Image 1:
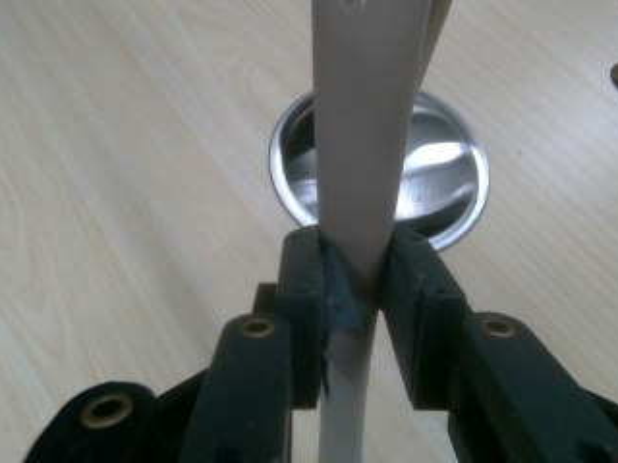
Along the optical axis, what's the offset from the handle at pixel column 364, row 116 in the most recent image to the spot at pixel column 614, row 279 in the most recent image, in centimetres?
18.5
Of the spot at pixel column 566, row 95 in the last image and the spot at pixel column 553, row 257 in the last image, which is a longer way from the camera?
spot at pixel column 566, row 95 in the last image
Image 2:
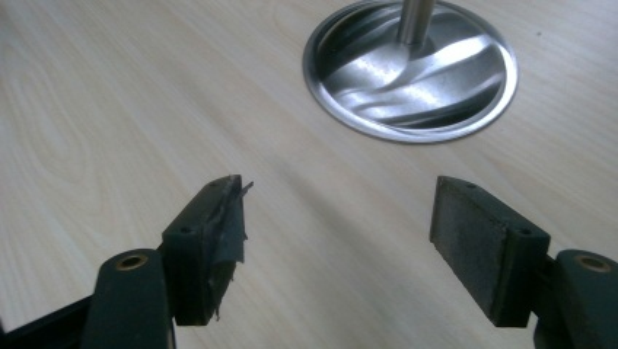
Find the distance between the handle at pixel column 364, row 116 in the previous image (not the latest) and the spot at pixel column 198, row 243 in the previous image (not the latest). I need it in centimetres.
19.2
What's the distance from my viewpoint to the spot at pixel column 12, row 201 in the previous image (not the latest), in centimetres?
25.1
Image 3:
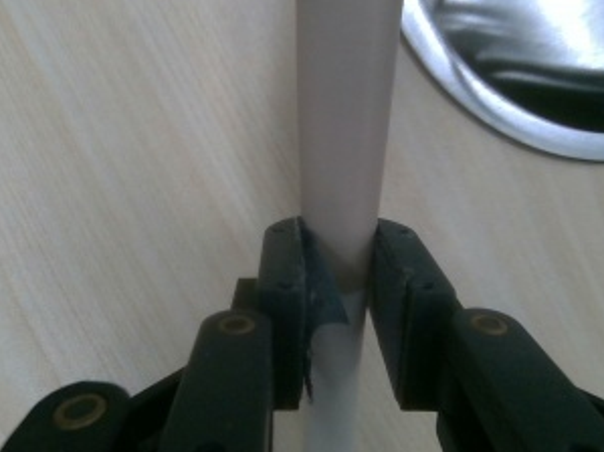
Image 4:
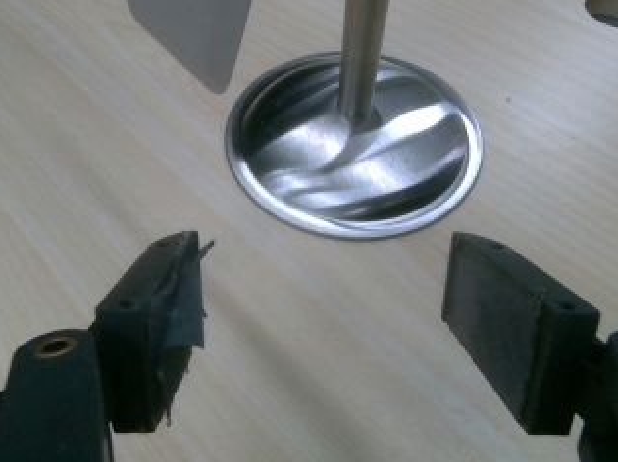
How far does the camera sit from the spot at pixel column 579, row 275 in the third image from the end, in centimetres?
6.0
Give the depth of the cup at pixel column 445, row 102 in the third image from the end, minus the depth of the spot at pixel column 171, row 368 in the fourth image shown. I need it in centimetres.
12.6
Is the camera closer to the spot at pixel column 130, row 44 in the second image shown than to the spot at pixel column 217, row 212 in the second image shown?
No
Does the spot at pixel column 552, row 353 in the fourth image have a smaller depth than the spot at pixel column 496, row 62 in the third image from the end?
Yes
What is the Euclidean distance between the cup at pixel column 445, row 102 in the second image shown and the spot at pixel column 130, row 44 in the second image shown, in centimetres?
24.1
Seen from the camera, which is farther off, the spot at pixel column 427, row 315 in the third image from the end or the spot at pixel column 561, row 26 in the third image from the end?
spot at pixel column 561, row 26 in the third image from the end
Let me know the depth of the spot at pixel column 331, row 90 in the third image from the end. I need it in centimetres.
21.2
